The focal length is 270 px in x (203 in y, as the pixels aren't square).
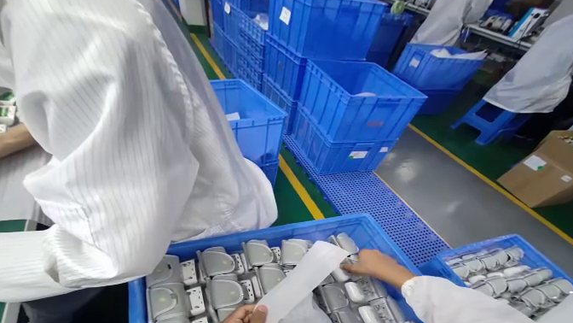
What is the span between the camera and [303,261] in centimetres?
44.9

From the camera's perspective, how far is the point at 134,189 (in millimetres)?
240

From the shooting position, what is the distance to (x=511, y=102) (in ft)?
7.846

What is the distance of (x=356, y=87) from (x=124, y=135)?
5.565 ft

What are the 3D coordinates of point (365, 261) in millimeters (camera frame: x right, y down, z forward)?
(169, 277, 517)

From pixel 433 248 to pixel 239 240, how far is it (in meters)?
1.014

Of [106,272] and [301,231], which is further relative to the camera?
[301,231]

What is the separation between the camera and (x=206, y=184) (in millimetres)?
456

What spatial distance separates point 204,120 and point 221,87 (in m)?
1.078

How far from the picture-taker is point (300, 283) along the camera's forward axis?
408mm

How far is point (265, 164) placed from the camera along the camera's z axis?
121.3 centimetres

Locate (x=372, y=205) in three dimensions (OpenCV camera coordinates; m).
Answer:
(0.465, 0.313, 1.418)

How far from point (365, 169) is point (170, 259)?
1398 millimetres

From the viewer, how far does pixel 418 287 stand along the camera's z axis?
38.3 cm

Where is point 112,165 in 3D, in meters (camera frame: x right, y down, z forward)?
(-0.140, 0.006, 0.228)

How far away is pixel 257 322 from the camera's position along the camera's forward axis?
1.103ft

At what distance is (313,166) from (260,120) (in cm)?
66.7

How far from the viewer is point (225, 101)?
1.383 metres

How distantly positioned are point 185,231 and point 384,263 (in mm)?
418
